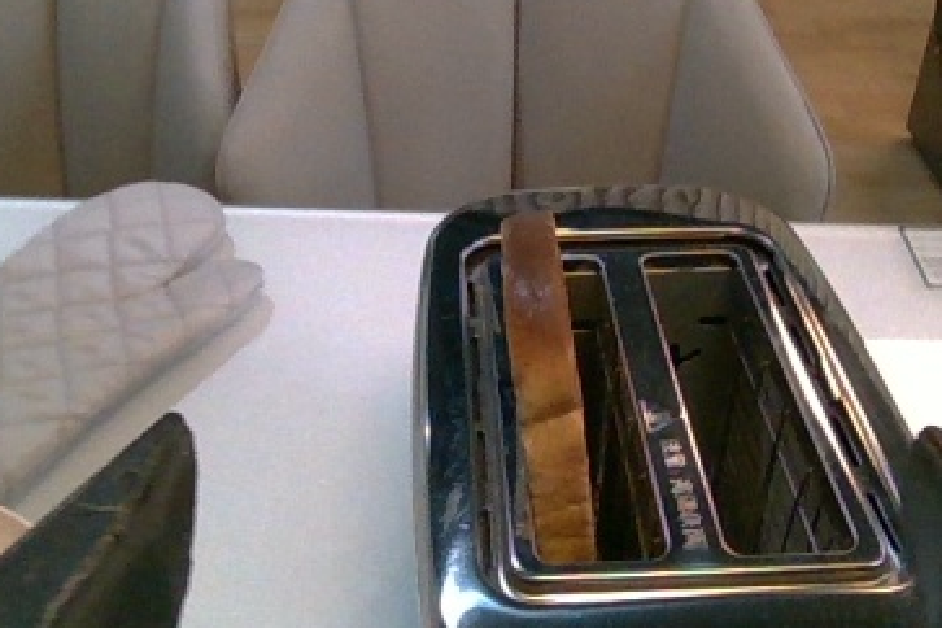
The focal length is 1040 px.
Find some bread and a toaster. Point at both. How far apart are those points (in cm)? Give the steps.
Bread: pixel (543, 382), depth ~ 31.4 cm
Toaster: pixel (681, 616), depth ~ 26.7 cm
Offset across the image ~ 6.3 cm
Depth offset = 31.4 - 26.7 = 4.7 cm
Straight-line distance = sqrt(offset across the image**2 + depth offset**2) = sqrt(6.3**2 + 4.7**2) = 7.9 cm
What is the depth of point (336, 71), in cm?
87.3
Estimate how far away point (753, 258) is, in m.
0.405
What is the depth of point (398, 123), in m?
0.911
